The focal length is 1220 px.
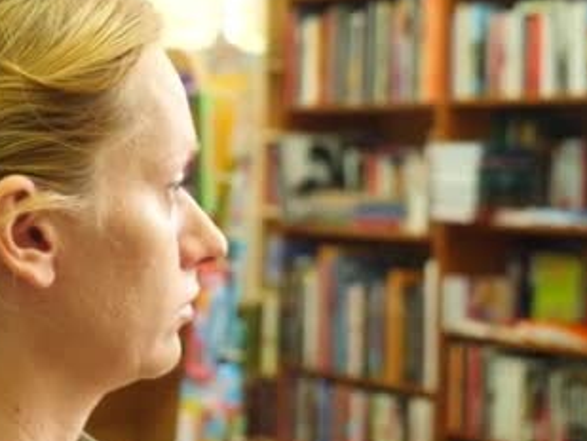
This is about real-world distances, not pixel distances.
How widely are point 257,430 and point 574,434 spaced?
149cm

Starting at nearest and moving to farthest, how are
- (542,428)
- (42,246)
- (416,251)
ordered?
(42,246), (542,428), (416,251)

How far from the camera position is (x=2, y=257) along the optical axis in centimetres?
79

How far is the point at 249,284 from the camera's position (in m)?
5.05

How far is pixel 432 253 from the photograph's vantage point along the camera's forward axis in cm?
422

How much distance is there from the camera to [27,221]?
0.80 m

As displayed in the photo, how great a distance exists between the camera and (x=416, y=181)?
4.21 meters

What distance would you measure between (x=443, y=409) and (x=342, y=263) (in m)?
0.69

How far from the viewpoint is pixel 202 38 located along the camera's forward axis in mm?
5250

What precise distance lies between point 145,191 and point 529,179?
3.15 metres

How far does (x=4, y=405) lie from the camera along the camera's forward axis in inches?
32.5

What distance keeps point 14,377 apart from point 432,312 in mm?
3384

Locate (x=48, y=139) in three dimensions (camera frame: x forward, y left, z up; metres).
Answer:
(0.80, 0.16, 0.05)

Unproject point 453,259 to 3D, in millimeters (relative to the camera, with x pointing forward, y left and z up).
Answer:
(4119, -530, -131)

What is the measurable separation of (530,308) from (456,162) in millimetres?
541

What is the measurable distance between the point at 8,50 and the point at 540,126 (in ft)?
11.3

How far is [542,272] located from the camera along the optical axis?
4.01 m

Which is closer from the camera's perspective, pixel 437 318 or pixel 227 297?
pixel 227 297

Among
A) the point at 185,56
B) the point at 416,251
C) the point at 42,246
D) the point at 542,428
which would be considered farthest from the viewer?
the point at 416,251

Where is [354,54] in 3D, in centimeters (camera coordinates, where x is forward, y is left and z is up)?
(447, -22, 60)

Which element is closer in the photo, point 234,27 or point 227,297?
point 227,297

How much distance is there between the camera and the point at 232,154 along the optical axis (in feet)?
8.18
